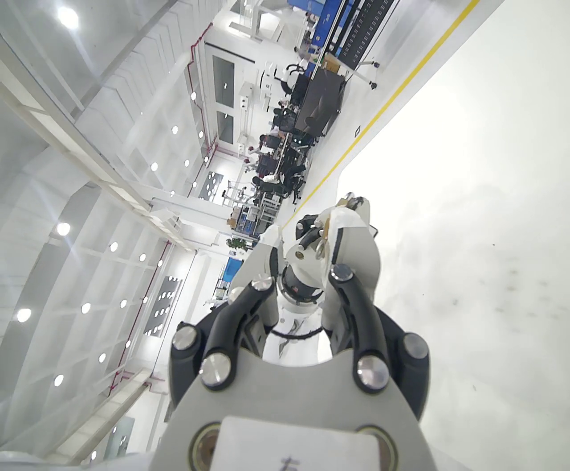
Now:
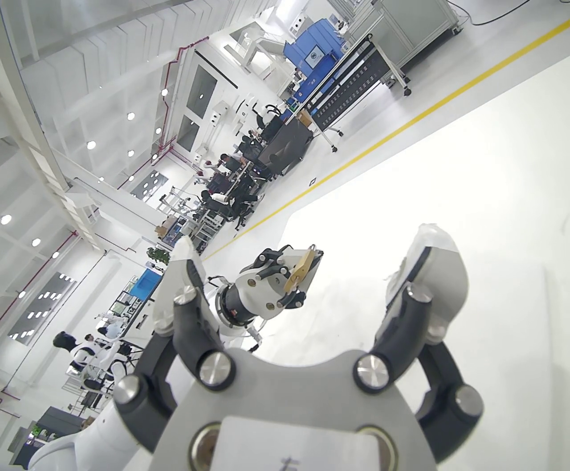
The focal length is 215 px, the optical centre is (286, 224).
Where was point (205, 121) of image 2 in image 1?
[236, 109]
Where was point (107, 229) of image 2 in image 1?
[191, 232]
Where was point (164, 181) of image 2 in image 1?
[220, 179]
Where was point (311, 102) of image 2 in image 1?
[332, 43]
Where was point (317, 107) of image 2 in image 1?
[341, 45]
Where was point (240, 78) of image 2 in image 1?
[254, 50]
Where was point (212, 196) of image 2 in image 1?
[263, 179]
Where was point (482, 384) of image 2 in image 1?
out of view
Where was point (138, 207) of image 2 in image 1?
[208, 207]
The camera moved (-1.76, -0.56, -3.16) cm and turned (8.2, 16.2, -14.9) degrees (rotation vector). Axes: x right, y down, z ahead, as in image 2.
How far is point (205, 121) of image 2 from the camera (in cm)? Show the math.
In image 1: (236, 109)
Lens distortion: small
Without the rotation = (236, 109) rotated by (-8.2, -16.2, 14.9) degrees = (202, 121)
Disparity in x = 202 - 205 = -3 px, too small to triangulate
Depth by eye: about 551.8 cm
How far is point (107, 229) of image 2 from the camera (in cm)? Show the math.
In image 1: (191, 232)
Lens distortion: too large to triangulate
Depth by eye: about 504.0 cm
